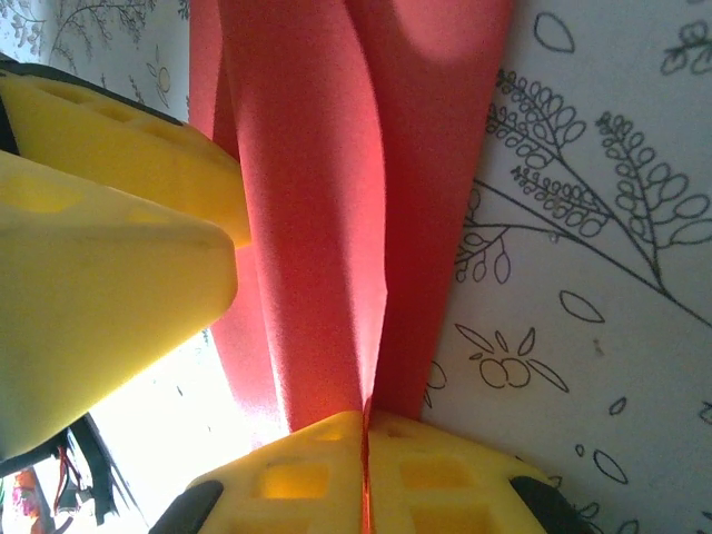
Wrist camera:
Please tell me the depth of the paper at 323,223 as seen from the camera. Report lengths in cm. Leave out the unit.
8.7
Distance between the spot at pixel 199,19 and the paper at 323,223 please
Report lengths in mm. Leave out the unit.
71
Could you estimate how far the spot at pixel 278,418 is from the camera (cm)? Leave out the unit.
12.3
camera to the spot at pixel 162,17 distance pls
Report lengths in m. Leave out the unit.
0.128
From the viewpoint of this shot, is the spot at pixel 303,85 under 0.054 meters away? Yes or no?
No
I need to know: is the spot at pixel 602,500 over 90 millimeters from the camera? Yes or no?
No
